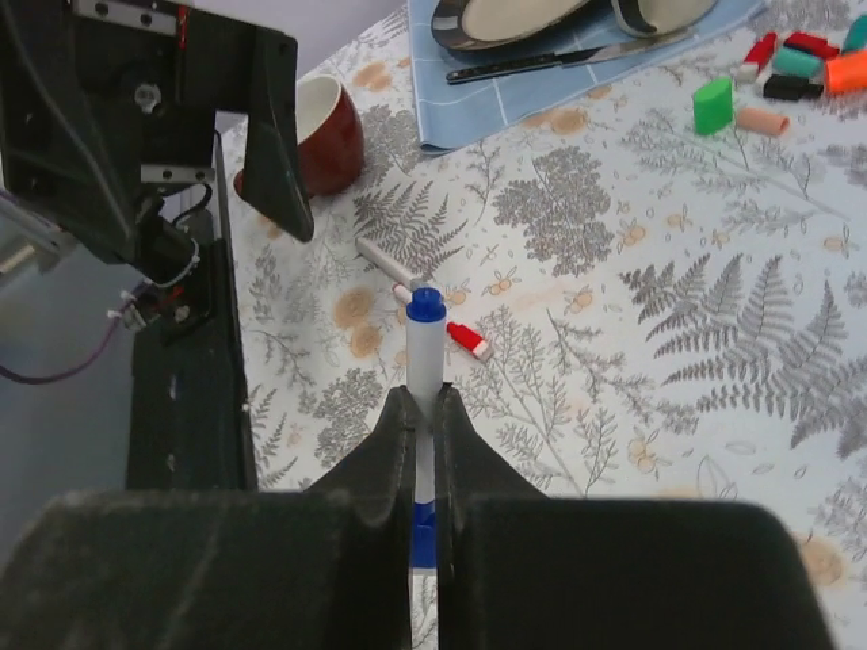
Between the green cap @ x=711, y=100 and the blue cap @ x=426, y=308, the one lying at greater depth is the green cap.
